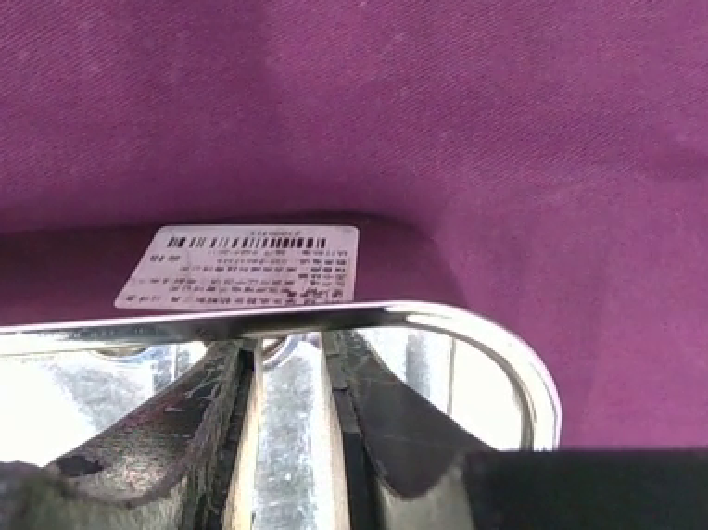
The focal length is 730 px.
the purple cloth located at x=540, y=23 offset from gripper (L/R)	Right 4.6 cm
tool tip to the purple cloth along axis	3.4 cm
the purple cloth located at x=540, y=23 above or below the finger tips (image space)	Above
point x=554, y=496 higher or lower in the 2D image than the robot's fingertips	Lower
